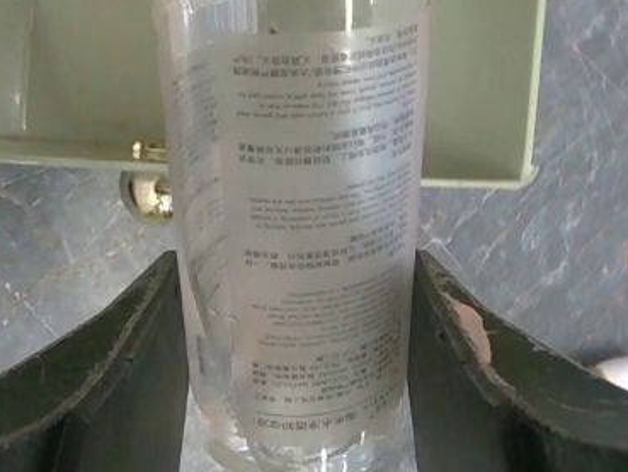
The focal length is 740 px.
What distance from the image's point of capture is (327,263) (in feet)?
0.38

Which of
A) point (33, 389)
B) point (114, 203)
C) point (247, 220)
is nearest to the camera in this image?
point (33, 389)

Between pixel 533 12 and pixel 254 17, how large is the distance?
164mm

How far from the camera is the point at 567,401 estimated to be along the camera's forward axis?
7.7 centimetres

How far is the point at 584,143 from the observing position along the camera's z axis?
1.235ft

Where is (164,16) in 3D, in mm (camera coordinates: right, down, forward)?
(-22, -32, 104)

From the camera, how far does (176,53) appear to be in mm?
105

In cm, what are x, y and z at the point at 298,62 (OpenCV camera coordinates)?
(-0.2, -2.4, 9.9)

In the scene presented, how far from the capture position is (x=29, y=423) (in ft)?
0.23

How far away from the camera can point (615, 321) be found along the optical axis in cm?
40.7

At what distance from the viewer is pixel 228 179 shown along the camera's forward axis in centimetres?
11.0

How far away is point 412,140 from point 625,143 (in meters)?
0.32

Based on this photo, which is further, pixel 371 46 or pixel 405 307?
pixel 405 307

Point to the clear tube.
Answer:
(298, 189)

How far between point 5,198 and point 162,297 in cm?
14.9

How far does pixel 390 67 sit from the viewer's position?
0.10 meters

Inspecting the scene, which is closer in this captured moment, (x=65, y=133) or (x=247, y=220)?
(x=247, y=220)
